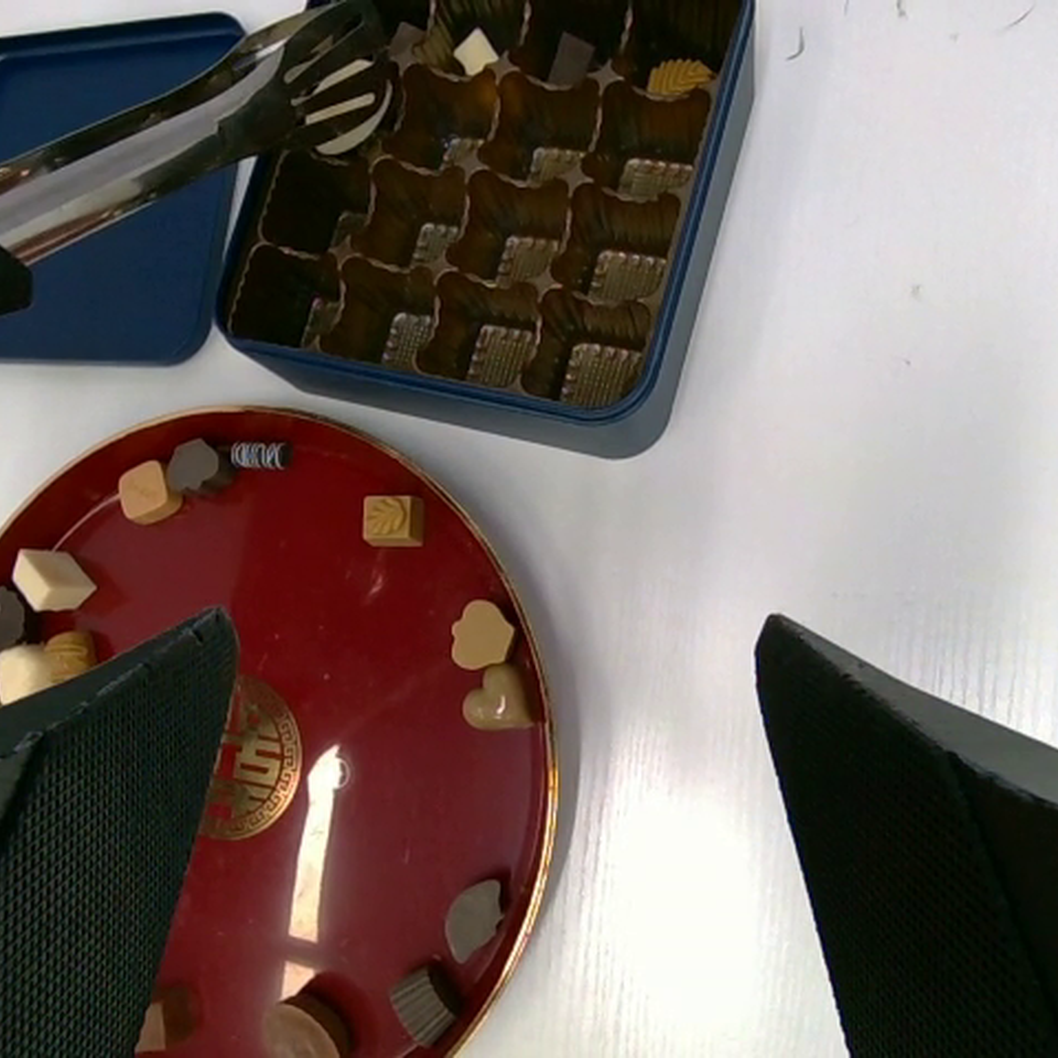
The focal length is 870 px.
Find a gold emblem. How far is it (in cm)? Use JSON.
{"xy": [263, 754], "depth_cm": 37.0}
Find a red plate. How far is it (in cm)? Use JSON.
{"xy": [408, 805], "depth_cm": 34.9}
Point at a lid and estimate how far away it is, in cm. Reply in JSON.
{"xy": [124, 296], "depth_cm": 43.6}
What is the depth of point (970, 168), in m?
0.336
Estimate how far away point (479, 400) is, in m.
0.318
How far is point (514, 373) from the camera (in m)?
0.364
